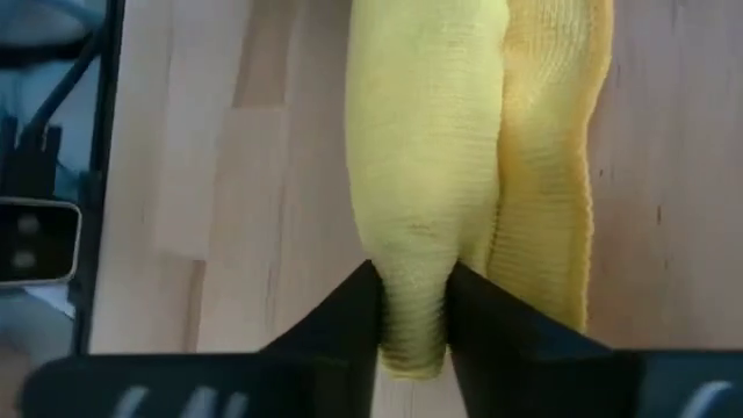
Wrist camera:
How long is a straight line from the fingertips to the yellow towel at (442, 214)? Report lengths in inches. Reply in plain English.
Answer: The distance from the fingertips to the yellow towel at (442, 214) is 0.9 inches.
